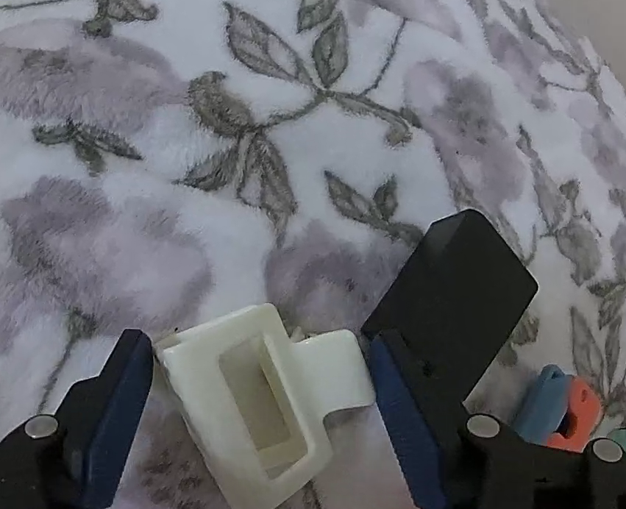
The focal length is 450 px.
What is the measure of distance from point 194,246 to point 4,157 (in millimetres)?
69

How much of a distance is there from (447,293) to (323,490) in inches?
2.96

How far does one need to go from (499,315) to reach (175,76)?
13.7 centimetres

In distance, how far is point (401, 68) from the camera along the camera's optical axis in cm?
18.4

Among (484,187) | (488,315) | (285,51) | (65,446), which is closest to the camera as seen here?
(65,446)

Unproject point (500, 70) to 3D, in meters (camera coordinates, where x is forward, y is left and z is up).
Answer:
(0.212, -0.103, 0.095)

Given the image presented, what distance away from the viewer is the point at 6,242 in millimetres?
112

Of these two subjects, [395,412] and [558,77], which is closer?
[395,412]

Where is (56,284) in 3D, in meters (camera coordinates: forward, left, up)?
(0.117, 0.075, -0.010)

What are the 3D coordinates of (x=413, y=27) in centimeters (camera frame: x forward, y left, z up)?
(19.4, -5.1, 10.7)

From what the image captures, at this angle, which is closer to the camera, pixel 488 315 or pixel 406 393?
pixel 406 393

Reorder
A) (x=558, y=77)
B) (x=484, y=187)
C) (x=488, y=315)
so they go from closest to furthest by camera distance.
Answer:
(x=488, y=315) → (x=484, y=187) → (x=558, y=77)

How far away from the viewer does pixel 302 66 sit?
0.545ft

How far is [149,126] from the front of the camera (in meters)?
0.135

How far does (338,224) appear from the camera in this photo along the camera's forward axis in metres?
0.155

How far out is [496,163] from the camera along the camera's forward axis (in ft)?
0.632

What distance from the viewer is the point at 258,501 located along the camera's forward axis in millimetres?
104

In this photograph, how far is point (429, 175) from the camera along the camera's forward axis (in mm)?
175

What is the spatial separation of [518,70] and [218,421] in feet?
0.761

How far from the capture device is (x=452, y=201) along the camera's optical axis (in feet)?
0.578

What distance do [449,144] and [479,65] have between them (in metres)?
0.061

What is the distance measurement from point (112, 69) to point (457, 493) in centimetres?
15.5

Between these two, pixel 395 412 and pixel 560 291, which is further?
pixel 560 291
